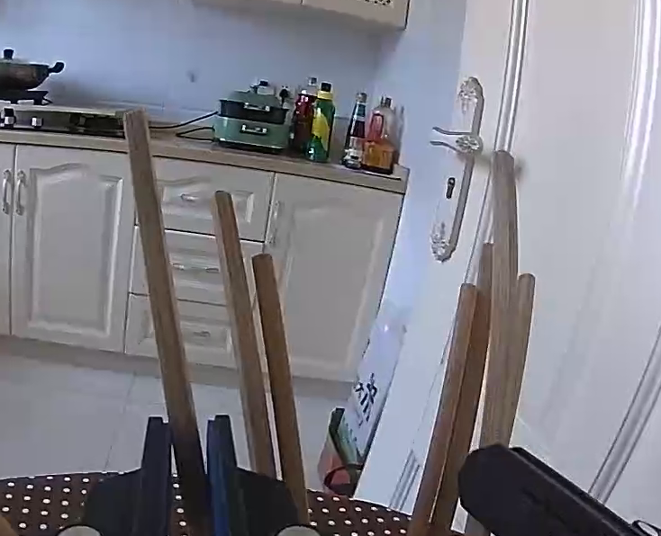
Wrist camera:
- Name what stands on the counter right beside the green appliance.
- A group of bottles stands right beside the green appliance.
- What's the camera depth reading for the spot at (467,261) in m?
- 0.70m
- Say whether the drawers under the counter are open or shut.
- The drawers under the counter are shut.
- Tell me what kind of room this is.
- It is a kitchen.
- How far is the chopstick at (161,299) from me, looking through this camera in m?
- 0.12m
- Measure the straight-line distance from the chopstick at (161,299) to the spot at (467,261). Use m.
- 0.62m
